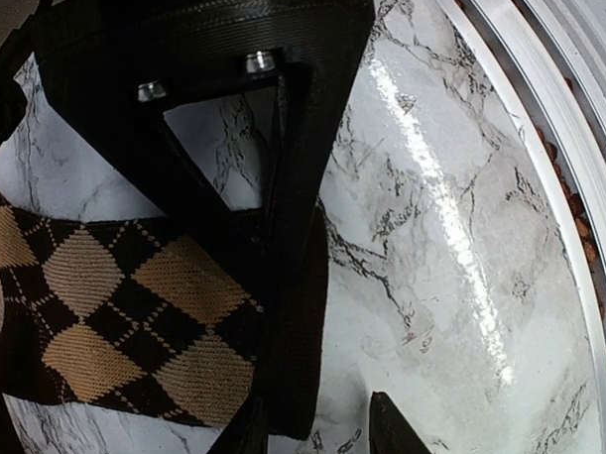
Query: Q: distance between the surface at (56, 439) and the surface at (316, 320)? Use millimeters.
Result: approximately 159 mm
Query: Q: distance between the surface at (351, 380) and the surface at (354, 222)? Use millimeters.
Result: approximately 52 mm
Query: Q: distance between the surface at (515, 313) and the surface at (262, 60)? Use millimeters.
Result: approximately 108 mm
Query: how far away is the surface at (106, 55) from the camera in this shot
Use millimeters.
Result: approximately 46 mm
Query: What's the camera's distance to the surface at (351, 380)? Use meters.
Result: approximately 0.102 m
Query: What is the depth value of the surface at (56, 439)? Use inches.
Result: approximately 4.7 in
